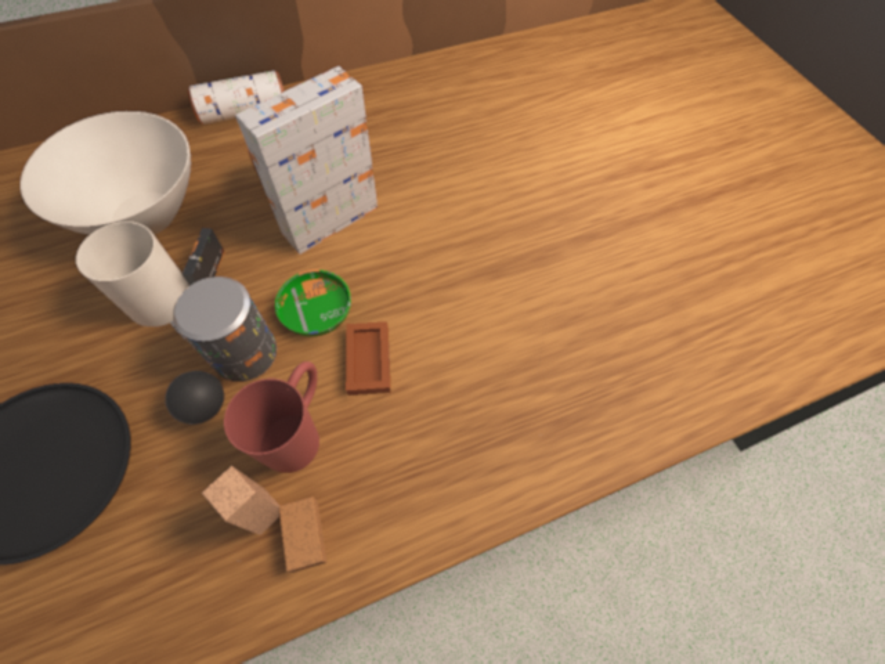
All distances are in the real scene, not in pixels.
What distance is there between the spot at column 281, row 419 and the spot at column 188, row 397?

approx. 95 mm

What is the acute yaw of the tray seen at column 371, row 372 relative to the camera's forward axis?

approx. 7°

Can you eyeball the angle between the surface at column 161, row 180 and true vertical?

approx. 38°

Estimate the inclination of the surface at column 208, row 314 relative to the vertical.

approx. 90°

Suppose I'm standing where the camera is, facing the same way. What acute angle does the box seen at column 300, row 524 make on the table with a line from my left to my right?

approx. 74°

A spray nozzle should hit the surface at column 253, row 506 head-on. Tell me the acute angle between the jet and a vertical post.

approx. 90°

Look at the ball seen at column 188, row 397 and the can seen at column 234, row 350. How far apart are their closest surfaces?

approx. 7 mm

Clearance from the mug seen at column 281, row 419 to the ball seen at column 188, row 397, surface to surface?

approx. 48 mm

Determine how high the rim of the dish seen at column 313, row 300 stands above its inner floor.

approx. 14 mm

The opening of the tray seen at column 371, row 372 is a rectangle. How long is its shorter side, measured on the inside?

approx. 31 mm

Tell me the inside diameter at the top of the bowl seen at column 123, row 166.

approx. 188 mm

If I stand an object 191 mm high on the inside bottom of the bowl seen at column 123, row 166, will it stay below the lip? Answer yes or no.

no

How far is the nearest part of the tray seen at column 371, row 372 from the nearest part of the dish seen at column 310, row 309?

approx. 7 mm

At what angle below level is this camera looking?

approx. 61°

